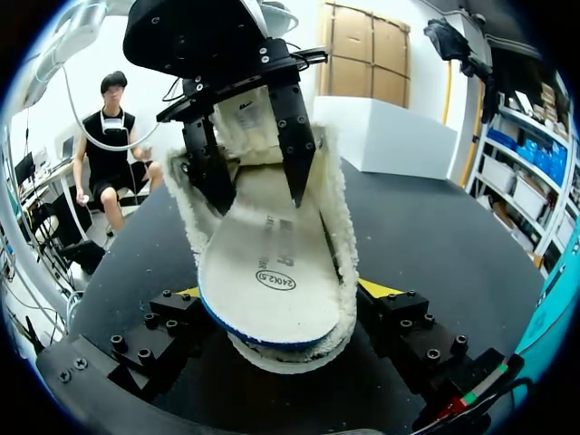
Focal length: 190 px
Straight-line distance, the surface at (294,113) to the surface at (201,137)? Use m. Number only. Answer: 0.068
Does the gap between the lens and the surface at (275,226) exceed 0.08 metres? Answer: Yep
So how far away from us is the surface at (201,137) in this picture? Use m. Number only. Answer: 0.119
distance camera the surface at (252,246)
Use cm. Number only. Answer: 10.4
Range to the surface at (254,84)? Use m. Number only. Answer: 0.110
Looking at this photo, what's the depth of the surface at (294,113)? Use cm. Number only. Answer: 11.0
